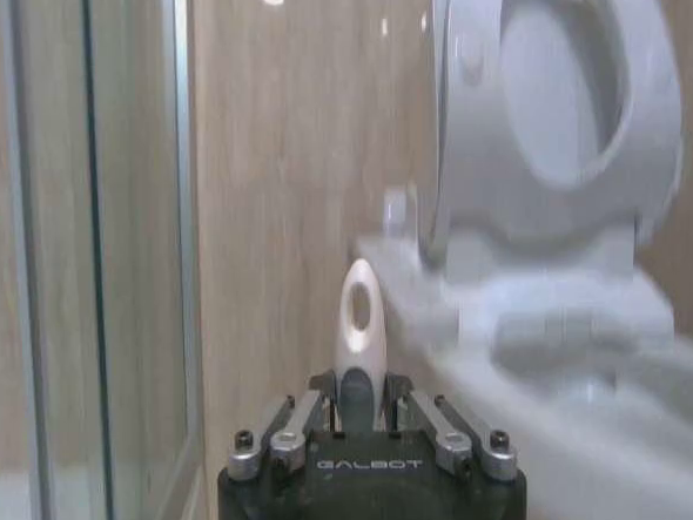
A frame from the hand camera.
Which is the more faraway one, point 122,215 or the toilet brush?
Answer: point 122,215
